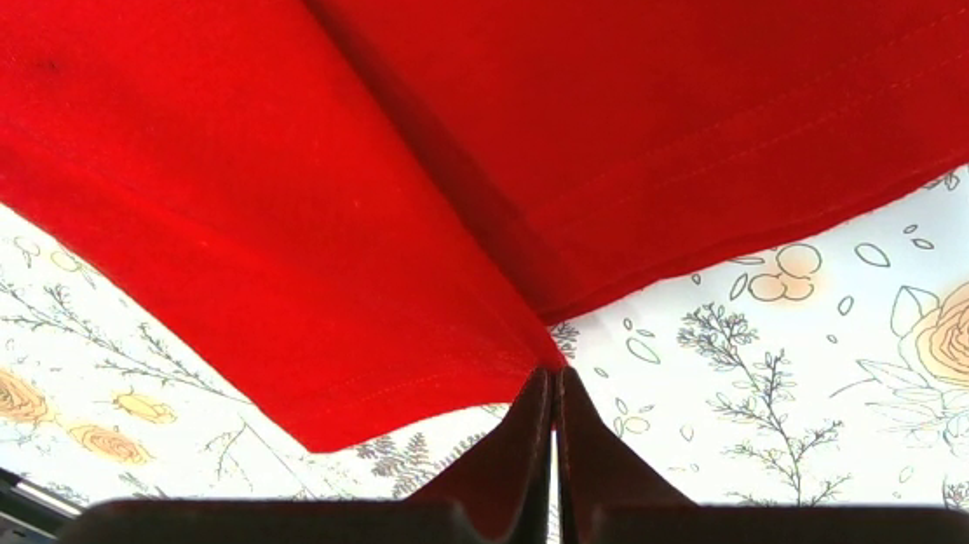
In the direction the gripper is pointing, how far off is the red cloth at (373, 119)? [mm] 24
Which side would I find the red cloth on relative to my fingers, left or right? left
